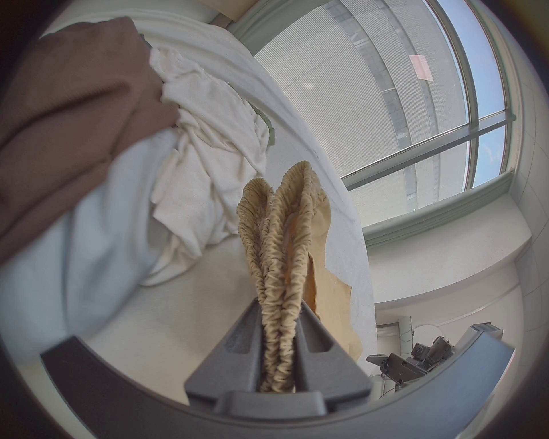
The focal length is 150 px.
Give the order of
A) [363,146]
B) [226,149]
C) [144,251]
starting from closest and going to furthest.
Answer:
[144,251]
[226,149]
[363,146]

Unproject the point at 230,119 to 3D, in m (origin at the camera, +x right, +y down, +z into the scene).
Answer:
(-0.056, -0.126, 0.160)

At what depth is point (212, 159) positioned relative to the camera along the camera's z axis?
0.136 metres

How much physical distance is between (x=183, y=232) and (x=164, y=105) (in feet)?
0.423

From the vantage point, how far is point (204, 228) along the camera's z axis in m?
0.129

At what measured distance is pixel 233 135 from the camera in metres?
0.159

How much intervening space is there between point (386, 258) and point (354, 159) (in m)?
1.382

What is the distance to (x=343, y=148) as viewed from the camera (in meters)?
1.162

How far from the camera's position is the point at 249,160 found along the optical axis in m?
0.184

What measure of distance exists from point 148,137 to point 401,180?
1.747 meters

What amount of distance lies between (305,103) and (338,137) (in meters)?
0.394

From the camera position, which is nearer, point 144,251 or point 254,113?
point 144,251

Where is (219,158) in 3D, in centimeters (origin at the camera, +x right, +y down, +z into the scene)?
(-5.8, -6.5, 14.4)

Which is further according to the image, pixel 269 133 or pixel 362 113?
pixel 362 113

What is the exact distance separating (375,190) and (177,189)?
166.7 centimetres

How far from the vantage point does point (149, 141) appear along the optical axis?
0.314 feet

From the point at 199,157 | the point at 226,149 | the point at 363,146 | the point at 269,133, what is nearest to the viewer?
the point at 199,157

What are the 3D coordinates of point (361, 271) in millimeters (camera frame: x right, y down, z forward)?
(470, 278, 704)

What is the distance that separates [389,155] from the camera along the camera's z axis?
1.103m

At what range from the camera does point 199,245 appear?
123 mm

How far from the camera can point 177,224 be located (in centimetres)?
10.2

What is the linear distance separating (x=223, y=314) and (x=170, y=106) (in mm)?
220
